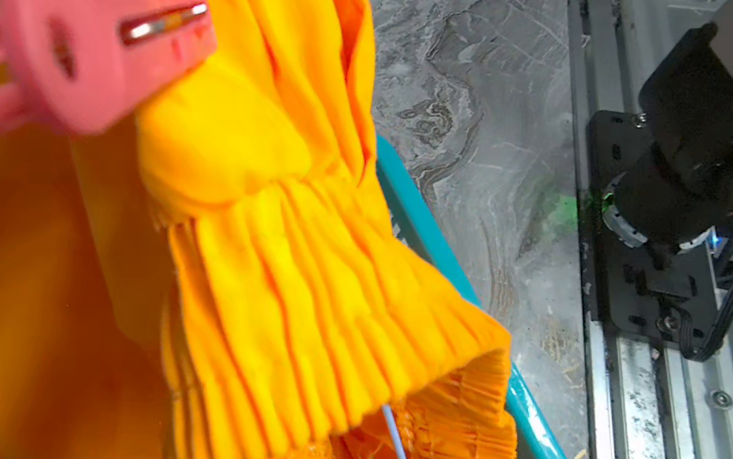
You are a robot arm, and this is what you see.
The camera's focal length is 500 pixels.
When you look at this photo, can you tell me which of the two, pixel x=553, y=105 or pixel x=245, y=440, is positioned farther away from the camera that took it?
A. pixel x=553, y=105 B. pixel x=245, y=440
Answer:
A
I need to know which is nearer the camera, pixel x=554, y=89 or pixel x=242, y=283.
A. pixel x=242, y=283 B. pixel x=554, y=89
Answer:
A
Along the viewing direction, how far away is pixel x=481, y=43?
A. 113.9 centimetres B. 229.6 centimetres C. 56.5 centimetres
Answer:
C
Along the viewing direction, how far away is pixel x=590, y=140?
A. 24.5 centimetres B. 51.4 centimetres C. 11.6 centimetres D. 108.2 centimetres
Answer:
B
